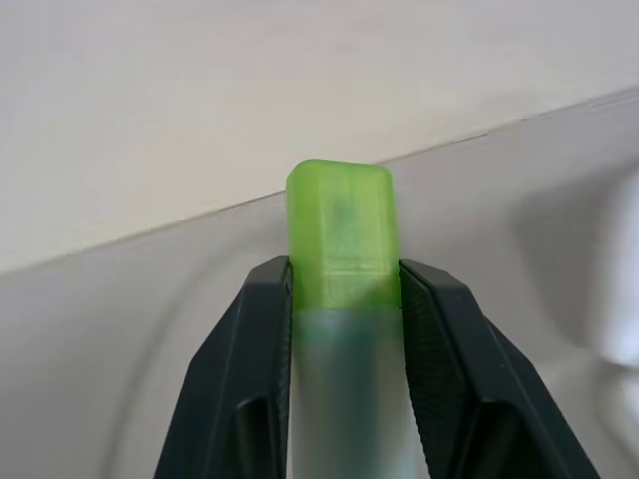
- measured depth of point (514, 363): 65 millimeters.
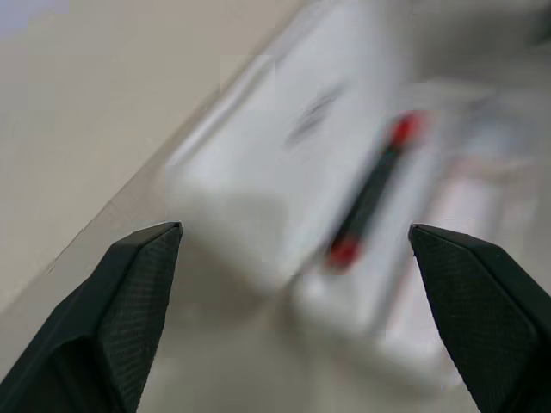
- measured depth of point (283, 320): 183 millimeters.
